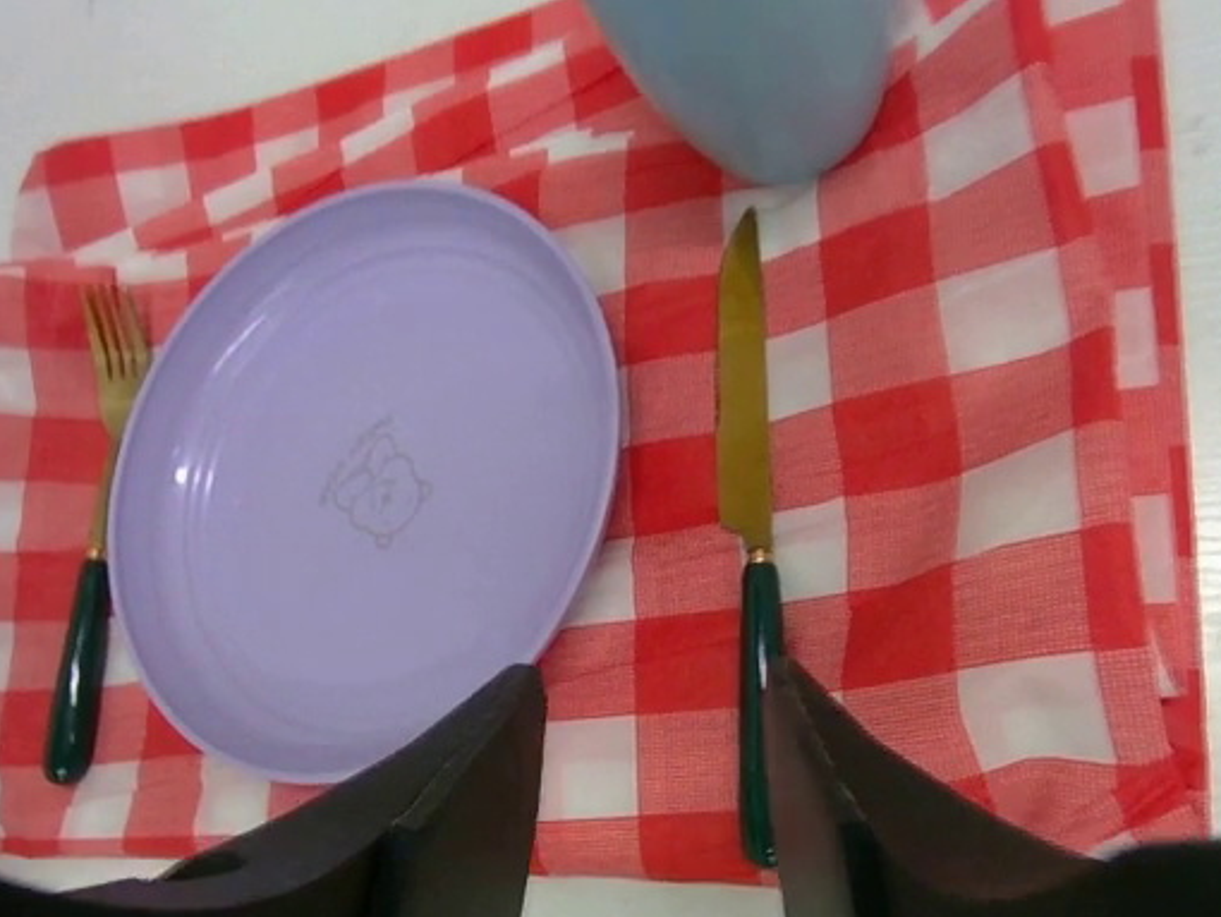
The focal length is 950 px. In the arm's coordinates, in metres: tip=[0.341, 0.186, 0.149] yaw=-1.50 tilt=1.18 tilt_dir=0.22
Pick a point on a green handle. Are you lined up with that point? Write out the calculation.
Green handle: pixel (77, 685)
Where the gripper would land if lowered straight down: (824, 743)
Error right in the image: about -0.270 m
Error up in the image: about 0.029 m
Image right, in the arm's axes = (cos(yaw), sin(yaw)) = (cos(-1.50), sin(-1.50)) = (0.071, -0.997)
Image up, in the arm's axes = (-sin(yaw), cos(yaw)) = (0.997, 0.071)
Move = error right * image right + error up * image up = -0.270 * (0.071, -0.997) + 0.029 * (0.997, 0.071) = (0.010, 0.271) m
Goal = tip + move = (0.341, 0.186) + (0.010, 0.271) = (0.351, 0.457) m
Length of the move = sqrt(0.010^2 + 0.271^2) = 0.271 m
Lined up (within 0.02 m)? 0.271 >= 0.02, so no
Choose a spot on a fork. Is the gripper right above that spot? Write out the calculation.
Fork: pixel (120, 350)
Where the gripper would land if lowered straight down: (824, 743)
Error right in the image: about -0.272 m
Error up in the image: about 0.163 m
Image right, in the arm's axes = (cos(yaw), sin(yaw)) = (cos(-1.50), sin(-1.50)) = (0.071, -0.997)
Image up, in the arm's axes = (-sin(yaw), cos(yaw)) = (0.997, 0.071)
Move = error right * image right + error up * image up = -0.272 * (0.071, -0.997) + 0.163 * (0.997, 0.071) = (0.143, 0.283) m
Goal = tip + move = (0.341, 0.186) + (0.143, 0.283) = (0.484, 0.469) m
Length of the move = sqrt(0.143^2 + 0.283^2) = 0.317 m
Lined up (within 0.02 m)? 0.317 >= 0.02, so no
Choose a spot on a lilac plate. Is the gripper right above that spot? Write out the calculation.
Lilac plate: pixel (372, 456)
Where the gripper would land if lowered straight down: (824, 743)
Error right in the image: about -0.150 m
Error up in the image: about 0.102 m
Image right, in the arm's axes = (cos(yaw), sin(yaw)) = (cos(-1.50), sin(-1.50)) = (0.071, -0.997)
Image up, in the arm's axes = (-sin(yaw), cos(yaw)) = (0.997, 0.071)
Move = error right * image right + error up * image up = -0.150 * (0.071, -0.997) + 0.102 * (0.997, 0.071) = (0.091, 0.157) m
Goal = tip + move = (0.341, 0.186) + (0.091, 0.157) = (0.432, 0.343) m
Length of the move = sqrt(0.091^2 + 0.157^2) = 0.181 m
Lined up (within 0.02 m)? 0.181 >= 0.02, so no
